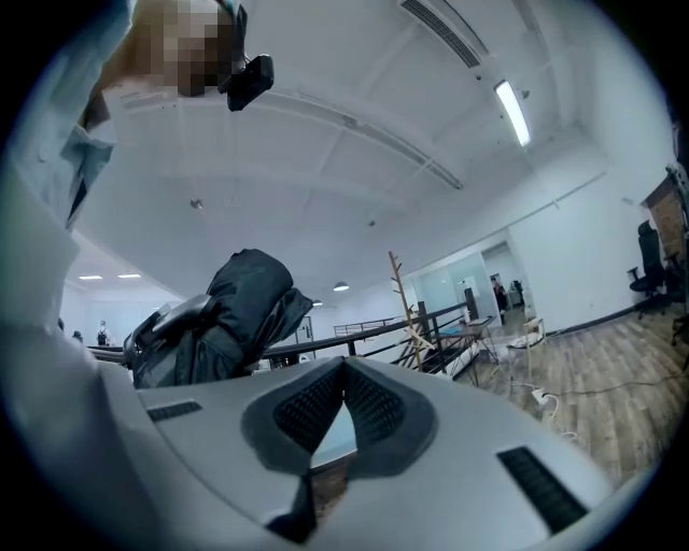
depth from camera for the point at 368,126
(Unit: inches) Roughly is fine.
68
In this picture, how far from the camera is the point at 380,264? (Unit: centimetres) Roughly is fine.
521
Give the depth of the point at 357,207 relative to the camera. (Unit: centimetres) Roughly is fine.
367
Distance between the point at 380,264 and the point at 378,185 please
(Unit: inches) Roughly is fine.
104
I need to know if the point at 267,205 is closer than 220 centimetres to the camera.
No
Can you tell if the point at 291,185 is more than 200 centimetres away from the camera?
Yes
